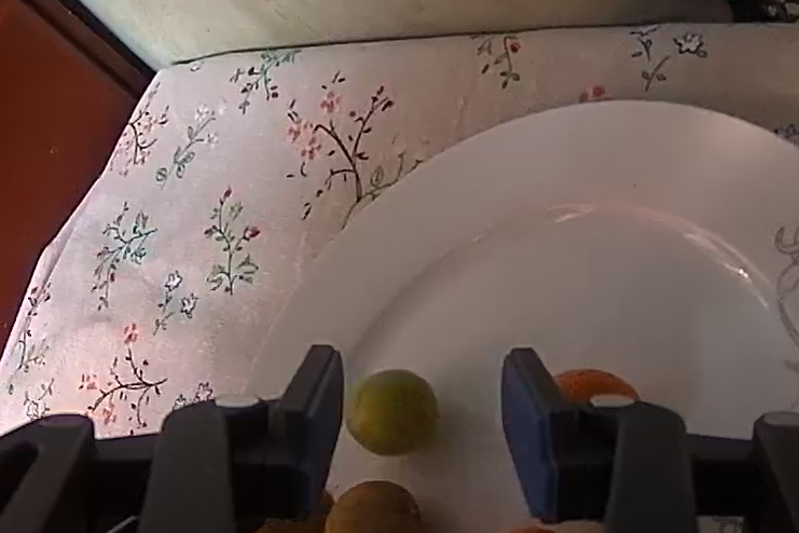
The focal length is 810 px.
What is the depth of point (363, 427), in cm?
20.7
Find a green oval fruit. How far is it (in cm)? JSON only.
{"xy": [391, 419], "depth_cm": 20.5}
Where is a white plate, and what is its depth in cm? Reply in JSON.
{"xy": [673, 248], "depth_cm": 20.1}
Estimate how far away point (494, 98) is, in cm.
26.7
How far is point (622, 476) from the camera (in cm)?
7.8
